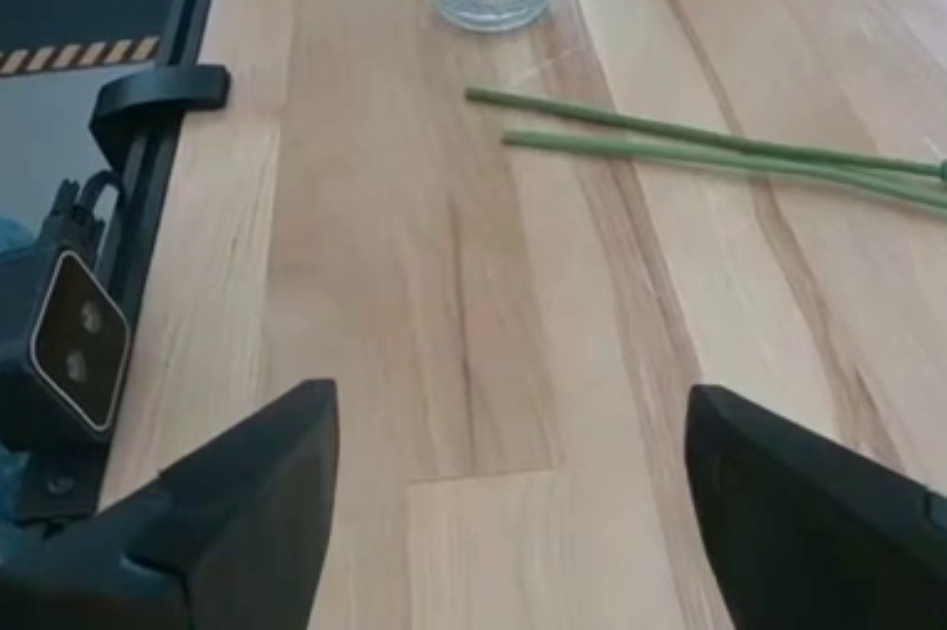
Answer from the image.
Query: Lateral shift needed to align the end effector with the green stem near 529,140 in centimeters?
Result: Roughly 2.4 cm to the right for the green stem near 529,140.
Query: Along the direction of approach, how far does the green stem near 529,140 lie ahead of the tips in centimeters?
Result: Looks like 22.8 cm.
